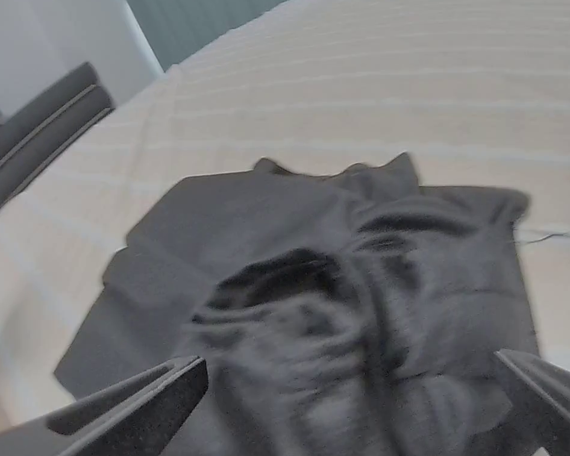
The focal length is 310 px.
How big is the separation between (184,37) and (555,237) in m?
2.386

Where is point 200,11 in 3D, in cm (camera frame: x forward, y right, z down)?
(171.6, -58.7, -135.0)

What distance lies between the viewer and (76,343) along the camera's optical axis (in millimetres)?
203

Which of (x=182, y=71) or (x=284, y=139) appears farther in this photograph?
(x=182, y=71)

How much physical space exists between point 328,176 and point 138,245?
153 mm

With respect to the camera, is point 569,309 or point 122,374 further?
point 122,374

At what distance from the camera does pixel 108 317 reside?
0.204m

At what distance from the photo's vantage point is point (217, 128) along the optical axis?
0.392m

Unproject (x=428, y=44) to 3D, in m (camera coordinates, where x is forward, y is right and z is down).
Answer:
(0.371, 0.199, -0.264)

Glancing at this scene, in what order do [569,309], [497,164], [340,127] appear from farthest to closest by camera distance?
[340,127]
[497,164]
[569,309]

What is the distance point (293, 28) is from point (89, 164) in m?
0.554

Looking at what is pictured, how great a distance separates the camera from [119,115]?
0.665 metres

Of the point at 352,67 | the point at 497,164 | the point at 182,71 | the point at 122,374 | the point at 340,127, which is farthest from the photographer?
the point at 182,71

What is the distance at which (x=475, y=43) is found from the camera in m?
0.332

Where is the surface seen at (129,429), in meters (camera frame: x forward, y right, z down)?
(0.063, -0.037, 0.046)

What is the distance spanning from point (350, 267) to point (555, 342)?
0.348 feet

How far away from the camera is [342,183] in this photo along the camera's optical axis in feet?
0.696

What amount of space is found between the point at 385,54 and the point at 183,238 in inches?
14.61

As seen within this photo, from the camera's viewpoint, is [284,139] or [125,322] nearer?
[125,322]

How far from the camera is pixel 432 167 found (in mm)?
212

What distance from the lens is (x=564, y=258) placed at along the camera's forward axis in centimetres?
12.9

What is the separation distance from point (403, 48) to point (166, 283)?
426mm

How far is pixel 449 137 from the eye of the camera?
0.227 m
